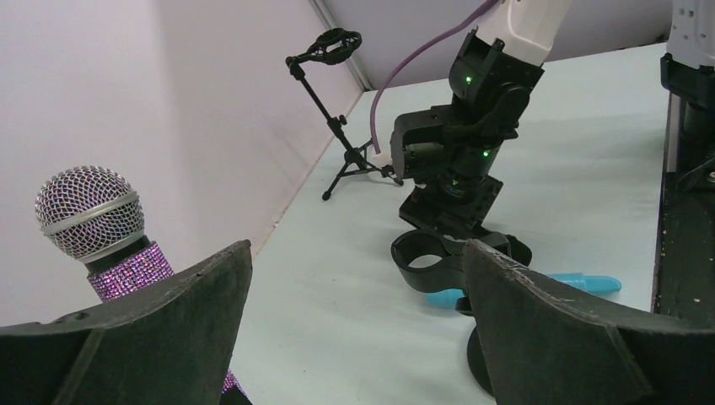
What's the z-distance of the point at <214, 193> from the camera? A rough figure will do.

77 centimetres.

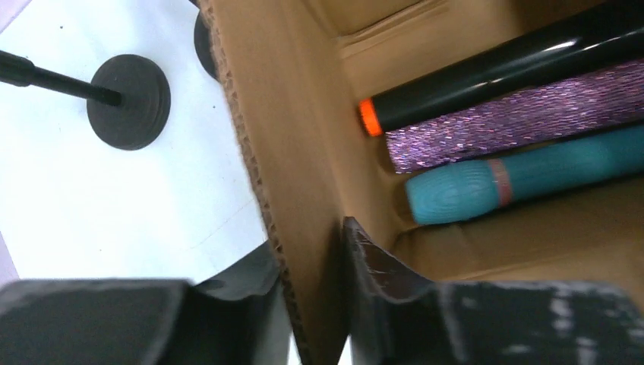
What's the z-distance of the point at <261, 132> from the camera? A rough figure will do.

9 centimetres.

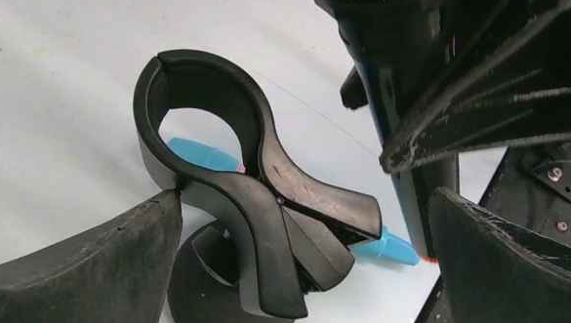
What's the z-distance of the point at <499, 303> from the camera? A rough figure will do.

9 centimetres.

